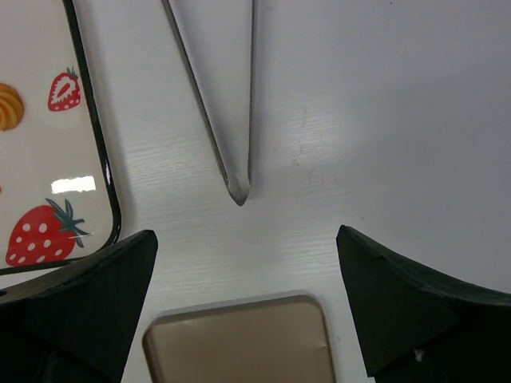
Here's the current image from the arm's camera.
Swiping the orange-yellow cookie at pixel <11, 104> toward the gripper: right or left, from the camera's view?
Answer: Right.
If something struck the orange-yellow cookie on its left as seen in the photo, would the orange-yellow cookie move toward the middle or the edge of the frame?
Answer: The middle.
If this photo were flipped top to bottom, which half would the part of the strawberry-printed tray at pixel <59, 207> appear in, right or left?
Answer: Left.
Does moving the strawberry-printed tray at pixel <59, 207> to the image centre require decreasing its x-coordinate?
Answer: No.
